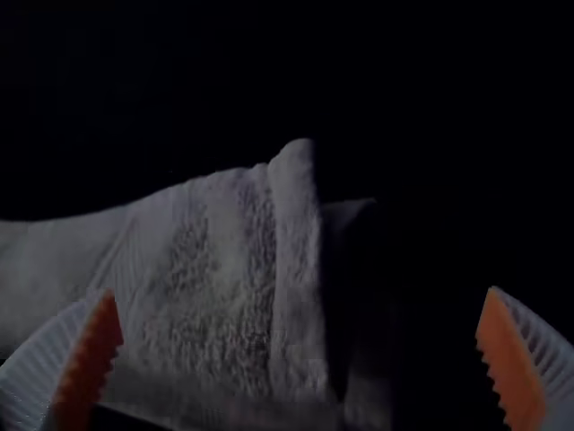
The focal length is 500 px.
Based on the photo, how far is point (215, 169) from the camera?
0.212 m
